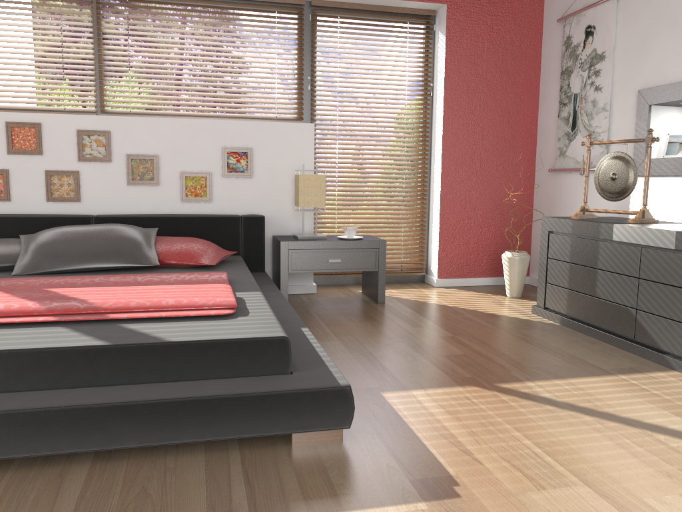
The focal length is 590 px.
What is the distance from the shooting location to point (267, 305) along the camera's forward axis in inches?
92.6

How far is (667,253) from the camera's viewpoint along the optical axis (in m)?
2.65

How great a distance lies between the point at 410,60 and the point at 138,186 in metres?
2.23

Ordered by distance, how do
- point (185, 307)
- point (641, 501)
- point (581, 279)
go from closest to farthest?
point (641, 501) → point (185, 307) → point (581, 279)

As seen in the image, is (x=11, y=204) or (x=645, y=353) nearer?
(x=645, y=353)

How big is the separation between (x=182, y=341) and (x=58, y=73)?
9.63 feet

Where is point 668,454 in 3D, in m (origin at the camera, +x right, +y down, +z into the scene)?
(0.99, 0.60, 1.78)

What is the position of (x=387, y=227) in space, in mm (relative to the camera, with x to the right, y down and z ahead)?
(362, -221, 4622)

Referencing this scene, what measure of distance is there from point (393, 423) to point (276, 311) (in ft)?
3.24

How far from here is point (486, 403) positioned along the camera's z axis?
7.16 ft

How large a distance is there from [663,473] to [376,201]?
3.21 metres

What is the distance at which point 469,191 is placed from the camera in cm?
456

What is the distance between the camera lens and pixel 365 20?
172 inches

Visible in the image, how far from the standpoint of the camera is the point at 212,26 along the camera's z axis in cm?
420

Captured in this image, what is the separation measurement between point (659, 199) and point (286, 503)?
2934mm

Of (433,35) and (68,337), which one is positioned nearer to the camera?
(68,337)

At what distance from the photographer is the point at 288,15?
170 inches

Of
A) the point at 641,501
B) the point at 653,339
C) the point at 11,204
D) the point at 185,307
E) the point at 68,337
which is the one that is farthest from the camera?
the point at 11,204

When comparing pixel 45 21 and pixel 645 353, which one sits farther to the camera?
pixel 45 21

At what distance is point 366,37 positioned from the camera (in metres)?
4.46

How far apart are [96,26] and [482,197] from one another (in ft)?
9.87

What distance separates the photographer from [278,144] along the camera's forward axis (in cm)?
407

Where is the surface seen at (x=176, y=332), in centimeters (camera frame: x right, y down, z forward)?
(-54, 25, 192)
